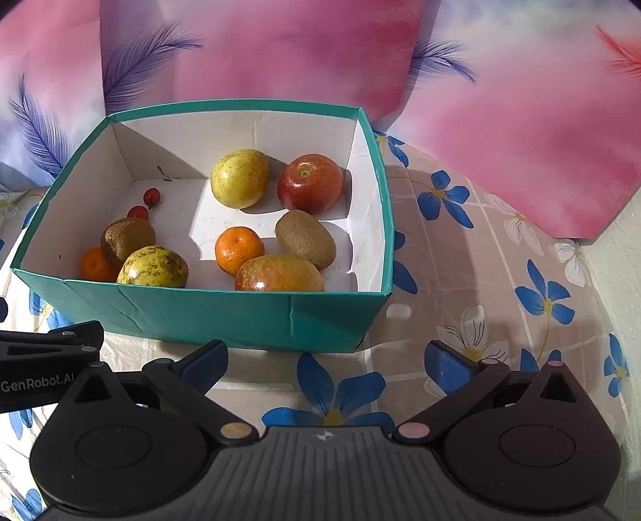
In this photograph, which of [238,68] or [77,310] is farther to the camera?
[238,68]

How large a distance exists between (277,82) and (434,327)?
347 millimetres

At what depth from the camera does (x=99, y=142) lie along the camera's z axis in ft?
0.811

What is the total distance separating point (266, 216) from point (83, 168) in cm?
21.3

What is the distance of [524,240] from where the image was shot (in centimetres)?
35.0

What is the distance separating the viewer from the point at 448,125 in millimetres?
373

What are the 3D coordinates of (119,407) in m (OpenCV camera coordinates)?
(-0.048, 0.035, 0.054)

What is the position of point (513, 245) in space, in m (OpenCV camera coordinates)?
(0.255, -0.022, 0.341)

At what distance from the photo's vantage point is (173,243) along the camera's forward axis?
291mm

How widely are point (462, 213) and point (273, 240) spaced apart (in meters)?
0.243

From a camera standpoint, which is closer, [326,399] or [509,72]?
[326,399]

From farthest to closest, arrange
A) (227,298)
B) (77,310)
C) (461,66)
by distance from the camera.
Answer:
(461,66) → (77,310) → (227,298)

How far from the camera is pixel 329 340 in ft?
0.707

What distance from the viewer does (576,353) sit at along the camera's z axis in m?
0.260

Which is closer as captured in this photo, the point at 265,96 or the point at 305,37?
the point at 305,37

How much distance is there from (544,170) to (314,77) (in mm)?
336

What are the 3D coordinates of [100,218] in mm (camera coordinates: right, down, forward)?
(-249, -50, 274)

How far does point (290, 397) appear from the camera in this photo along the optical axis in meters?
0.224

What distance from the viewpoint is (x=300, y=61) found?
0.321 m

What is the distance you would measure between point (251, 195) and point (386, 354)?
0.656ft

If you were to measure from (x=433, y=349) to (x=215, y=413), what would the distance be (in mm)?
92

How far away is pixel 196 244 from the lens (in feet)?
0.960

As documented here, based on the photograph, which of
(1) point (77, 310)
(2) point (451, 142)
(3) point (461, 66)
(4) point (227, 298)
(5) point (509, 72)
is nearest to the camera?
(4) point (227, 298)
